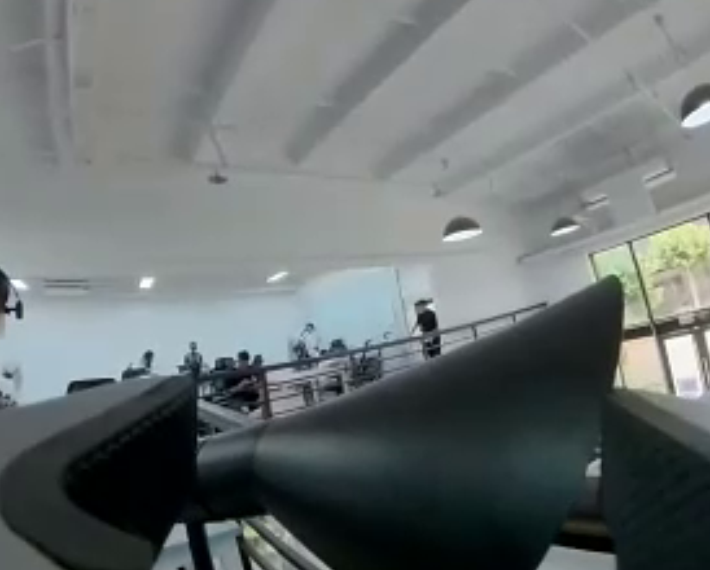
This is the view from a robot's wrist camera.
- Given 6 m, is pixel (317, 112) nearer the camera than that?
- Yes
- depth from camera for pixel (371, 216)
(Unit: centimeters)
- ~611.5 cm
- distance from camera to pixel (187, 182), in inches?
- ~192.0 in
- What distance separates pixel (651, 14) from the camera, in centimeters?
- ~272.4 cm
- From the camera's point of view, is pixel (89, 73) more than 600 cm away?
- No
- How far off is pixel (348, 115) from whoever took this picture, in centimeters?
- ~426.8 cm
